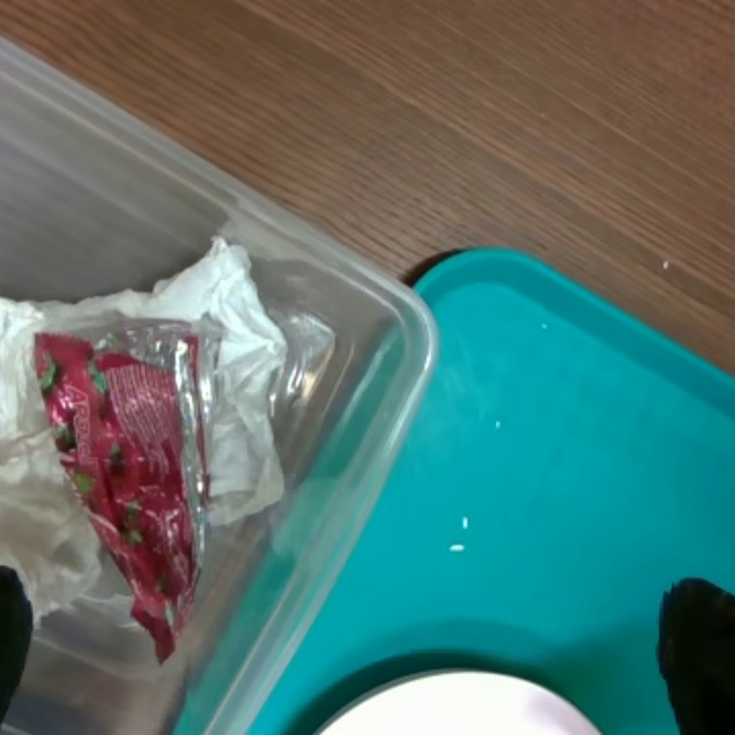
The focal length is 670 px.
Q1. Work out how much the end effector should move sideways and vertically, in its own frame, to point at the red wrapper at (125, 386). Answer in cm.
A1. You'd move 7.9 centimeters left and 3.8 centimeters down.

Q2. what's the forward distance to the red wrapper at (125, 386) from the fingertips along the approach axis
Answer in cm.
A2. Estimated 13.9 centimeters.

